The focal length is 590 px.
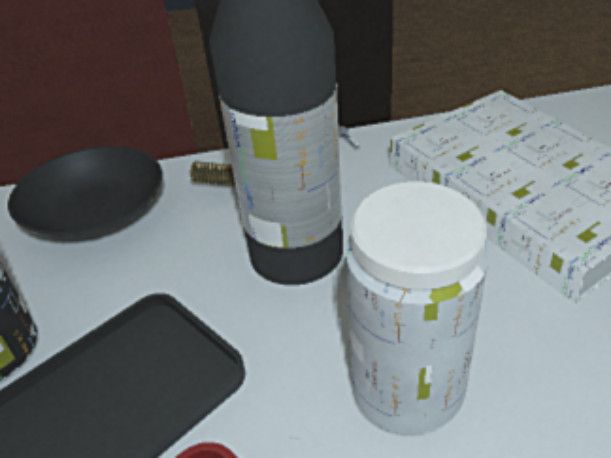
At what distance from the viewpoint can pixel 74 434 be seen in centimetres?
38.8

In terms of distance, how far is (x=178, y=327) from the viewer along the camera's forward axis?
17.38 inches

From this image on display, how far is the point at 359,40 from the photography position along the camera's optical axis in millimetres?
1982

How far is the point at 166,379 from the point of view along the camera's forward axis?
16.12 inches

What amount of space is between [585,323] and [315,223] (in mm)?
209

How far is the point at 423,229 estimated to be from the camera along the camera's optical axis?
289mm

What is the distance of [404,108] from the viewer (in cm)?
230.4

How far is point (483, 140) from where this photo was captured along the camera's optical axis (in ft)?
1.754

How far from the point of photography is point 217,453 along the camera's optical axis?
0.345 metres

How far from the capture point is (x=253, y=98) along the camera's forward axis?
0.359 meters

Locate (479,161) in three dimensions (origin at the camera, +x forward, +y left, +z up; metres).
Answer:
(0.511, -0.157, 0.061)

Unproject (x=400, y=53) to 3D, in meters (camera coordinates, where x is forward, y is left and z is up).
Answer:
(2.667, -0.445, 0.815)

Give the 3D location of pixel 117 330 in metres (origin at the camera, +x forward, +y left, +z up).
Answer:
(0.444, 0.128, -0.070)
